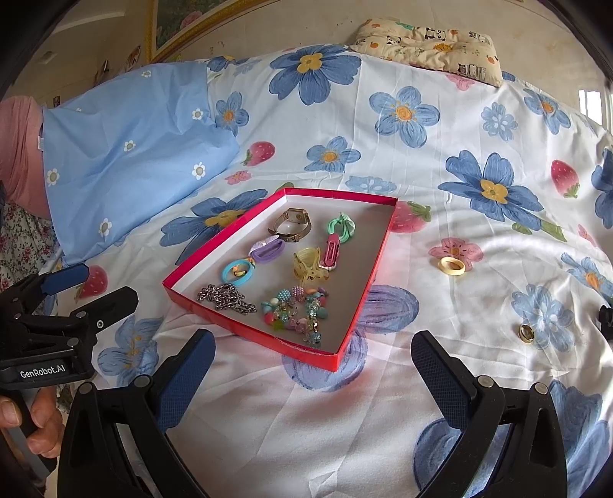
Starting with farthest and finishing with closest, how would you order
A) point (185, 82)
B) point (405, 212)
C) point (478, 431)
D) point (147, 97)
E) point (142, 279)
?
point (185, 82), point (147, 97), point (405, 212), point (142, 279), point (478, 431)

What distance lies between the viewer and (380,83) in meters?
0.457

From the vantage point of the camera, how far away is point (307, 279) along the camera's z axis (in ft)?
0.808

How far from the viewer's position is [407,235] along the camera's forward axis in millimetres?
346

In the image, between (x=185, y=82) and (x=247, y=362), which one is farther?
(x=185, y=82)

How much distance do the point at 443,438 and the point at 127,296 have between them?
0.228 metres

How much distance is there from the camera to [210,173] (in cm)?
63.6

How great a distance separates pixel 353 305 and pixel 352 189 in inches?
13.88

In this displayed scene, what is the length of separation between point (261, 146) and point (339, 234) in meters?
0.520

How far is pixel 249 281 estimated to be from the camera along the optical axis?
265 mm

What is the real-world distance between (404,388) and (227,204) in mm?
498

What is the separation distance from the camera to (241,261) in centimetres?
28.4

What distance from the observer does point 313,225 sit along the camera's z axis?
354 millimetres

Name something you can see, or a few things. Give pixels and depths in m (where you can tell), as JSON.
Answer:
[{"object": "silver chain", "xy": [226, 298]}, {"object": "cream ring", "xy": [452, 265]}, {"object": "beaded bracelet", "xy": [297, 310]}, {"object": "watch", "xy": [290, 225], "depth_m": 0.360}, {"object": "red box", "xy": [215, 251], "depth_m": 0.305}]

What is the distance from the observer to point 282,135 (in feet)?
2.052

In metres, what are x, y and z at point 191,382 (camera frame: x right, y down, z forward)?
(-0.048, 0.048, 0.077)

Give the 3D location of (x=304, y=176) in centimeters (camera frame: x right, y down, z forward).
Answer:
(-1.6, -21.2, 55.0)

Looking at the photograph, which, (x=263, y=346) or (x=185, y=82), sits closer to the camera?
(x=263, y=346)
